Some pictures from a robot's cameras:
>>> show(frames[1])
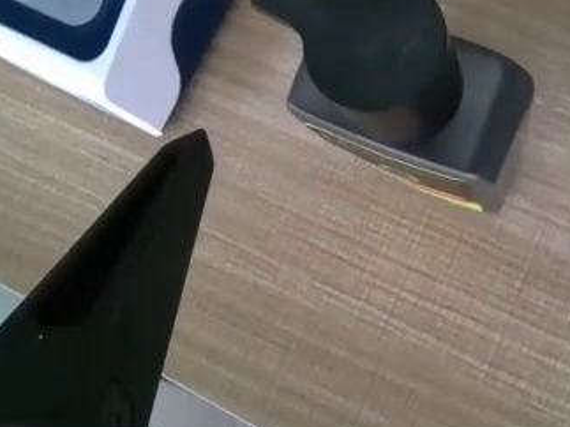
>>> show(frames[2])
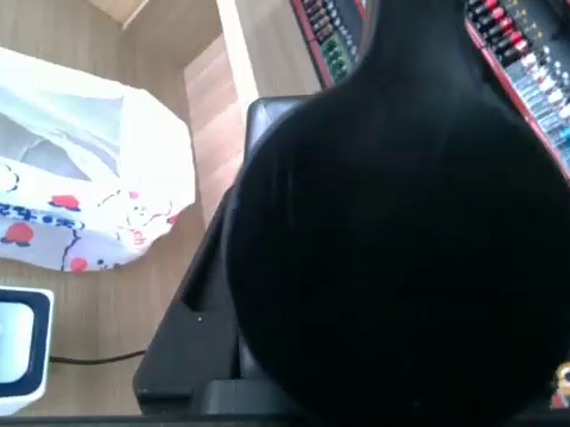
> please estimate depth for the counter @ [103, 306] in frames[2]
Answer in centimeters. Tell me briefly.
Estimated at 48.3cm.
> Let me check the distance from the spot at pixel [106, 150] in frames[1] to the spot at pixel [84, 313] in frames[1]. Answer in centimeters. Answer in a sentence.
It comes to 24.4cm.
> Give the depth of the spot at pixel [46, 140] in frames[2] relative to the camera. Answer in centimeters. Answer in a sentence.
Its depth is about 50.1cm.
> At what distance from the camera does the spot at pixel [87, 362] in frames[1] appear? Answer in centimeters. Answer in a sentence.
The spot at pixel [87, 362] in frames[1] sits about 8.1cm away.
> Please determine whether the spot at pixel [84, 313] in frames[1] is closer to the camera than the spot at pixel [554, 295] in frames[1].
yes
